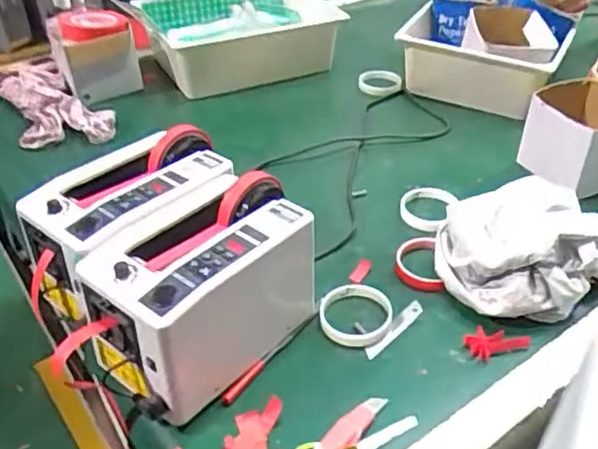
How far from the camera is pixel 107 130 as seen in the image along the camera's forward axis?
103.8 cm

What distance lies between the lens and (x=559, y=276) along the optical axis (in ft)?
2.257

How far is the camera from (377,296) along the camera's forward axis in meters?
0.740

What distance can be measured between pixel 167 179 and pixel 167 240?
0.087m

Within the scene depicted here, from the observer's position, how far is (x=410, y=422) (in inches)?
24.21

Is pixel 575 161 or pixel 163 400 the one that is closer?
pixel 163 400

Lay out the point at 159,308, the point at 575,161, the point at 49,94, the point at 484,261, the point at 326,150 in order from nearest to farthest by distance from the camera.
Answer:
the point at 159,308, the point at 484,261, the point at 575,161, the point at 326,150, the point at 49,94

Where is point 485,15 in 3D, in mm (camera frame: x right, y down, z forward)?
(356, -399, 1163)

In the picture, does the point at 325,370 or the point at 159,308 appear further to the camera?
the point at 325,370

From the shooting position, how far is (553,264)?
68.3cm

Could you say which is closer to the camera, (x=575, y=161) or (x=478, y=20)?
(x=575, y=161)

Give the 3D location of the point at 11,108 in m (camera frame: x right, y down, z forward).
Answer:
(-0.514, -0.207, 1.122)

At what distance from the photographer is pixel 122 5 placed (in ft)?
3.925

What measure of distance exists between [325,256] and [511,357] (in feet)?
0.879

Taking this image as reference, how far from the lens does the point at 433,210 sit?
0.860 m

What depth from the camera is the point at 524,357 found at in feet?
2.185

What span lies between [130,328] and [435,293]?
14.46 inches

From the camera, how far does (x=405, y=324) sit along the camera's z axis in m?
0.718

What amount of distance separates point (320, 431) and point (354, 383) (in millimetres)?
74

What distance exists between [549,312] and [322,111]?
616 mm

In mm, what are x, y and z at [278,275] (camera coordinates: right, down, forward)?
(-23, 58, 709)

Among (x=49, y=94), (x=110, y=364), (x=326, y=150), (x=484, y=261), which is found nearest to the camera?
(x=110, y=364)

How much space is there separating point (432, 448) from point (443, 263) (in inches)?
9.35
